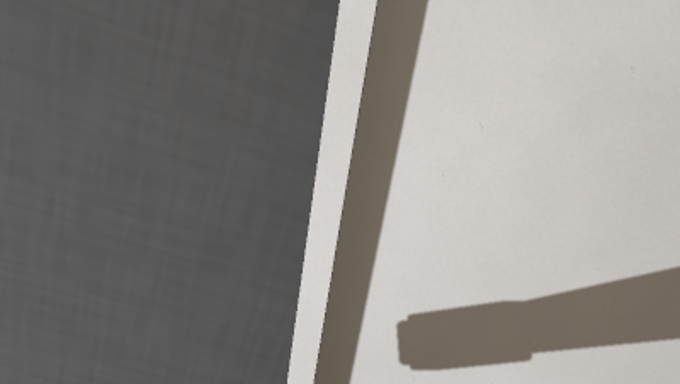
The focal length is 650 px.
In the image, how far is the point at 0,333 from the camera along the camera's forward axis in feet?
0.519

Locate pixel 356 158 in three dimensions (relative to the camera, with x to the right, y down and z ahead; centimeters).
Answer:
(0.4, -0.6, 12.6)

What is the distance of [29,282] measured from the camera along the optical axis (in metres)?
0.151

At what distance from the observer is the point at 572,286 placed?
0.438ft

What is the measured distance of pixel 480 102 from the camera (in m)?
0.119

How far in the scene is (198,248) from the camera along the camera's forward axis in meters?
0.142

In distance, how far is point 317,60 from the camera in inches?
4.80

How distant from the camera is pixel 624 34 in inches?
4.35

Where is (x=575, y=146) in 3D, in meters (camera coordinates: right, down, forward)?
(0.045, -0.009, 0.120)

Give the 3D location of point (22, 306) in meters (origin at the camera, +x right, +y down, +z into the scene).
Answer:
(-0.070, 0.026, 0.154)

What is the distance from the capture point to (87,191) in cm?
13.9

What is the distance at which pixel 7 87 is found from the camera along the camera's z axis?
0.429 ft
